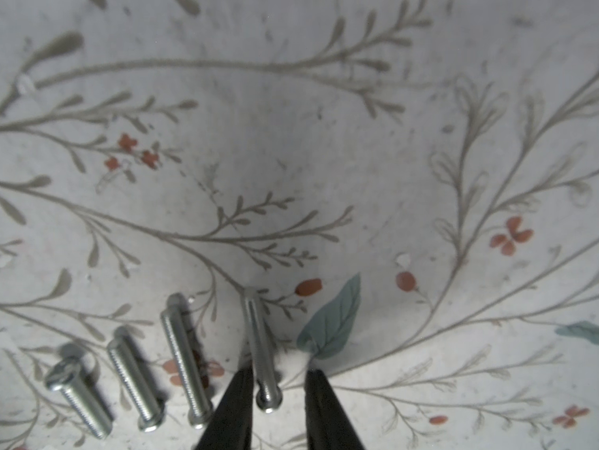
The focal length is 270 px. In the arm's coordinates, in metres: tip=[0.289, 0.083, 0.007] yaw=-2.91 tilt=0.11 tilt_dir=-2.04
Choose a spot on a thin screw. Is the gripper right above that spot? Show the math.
Thin screw: at (271, 394)
Where the gripper would land: (283, 384)
Error right in the image ≈ -0.004 m
Error up in the image ≈ -0.001 m
Image right, in the arm's axes = (cos(yaw), sin(yaw)) = (cos(-2.91), sin(-2.91)) = (-0.973, -0.230)
Image up, in the arm's axes = (-sin(yaw), cos(yaw)) = (0.230, -0.973)
Move = error right × image right + error up × image up = -0.004 × (-0.973, -0.230) + (-0.001) × (0.230, -0.973) = (0.004, 0.002) m
Goal = tip + move = (0.289, 0.083) + (0.004, 0.002) = (0.293, 0.085) m
Length of the move = √(0.004² + 0.002²) = 0.004 m
Lined up (within 0.02 m)? 0.004 < 0.02, so yes
